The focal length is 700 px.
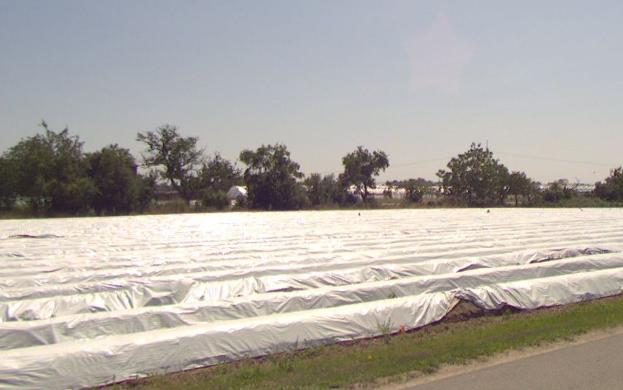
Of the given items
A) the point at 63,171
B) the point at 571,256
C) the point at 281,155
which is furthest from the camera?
the point at 281,155

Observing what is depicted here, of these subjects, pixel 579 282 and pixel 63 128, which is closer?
pixel 579 282

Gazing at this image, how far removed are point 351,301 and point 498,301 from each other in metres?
2.64

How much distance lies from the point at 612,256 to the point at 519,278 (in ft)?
13.6

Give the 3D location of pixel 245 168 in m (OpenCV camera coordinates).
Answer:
(-7.37, -2.89, 80.09)

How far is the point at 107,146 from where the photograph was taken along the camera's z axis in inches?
2692

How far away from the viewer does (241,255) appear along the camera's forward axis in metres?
21.2

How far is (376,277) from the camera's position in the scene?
16432mm

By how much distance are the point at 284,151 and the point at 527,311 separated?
67.6 metres

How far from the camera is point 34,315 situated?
11.8 metres

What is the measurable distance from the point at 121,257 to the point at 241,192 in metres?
55.7

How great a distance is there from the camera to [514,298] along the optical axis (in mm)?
12697

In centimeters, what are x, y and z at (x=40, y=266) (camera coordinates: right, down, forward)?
(-685, 175, 1817)

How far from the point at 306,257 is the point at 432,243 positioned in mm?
7441

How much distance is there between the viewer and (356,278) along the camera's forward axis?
16029 millimetres

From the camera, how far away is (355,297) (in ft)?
42.1

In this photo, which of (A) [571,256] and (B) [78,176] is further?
(B) [78,176]

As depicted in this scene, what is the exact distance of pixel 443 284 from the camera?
14.3 metres

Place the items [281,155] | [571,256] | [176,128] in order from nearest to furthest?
[571,256], [176,128], [281,155]

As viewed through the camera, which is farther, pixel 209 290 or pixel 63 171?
pixel 63 171

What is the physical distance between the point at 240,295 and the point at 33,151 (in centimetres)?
5860

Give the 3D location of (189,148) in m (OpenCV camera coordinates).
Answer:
(-13.10, -4.76, 76.21)

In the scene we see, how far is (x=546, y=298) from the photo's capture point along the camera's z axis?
13136 millimetres
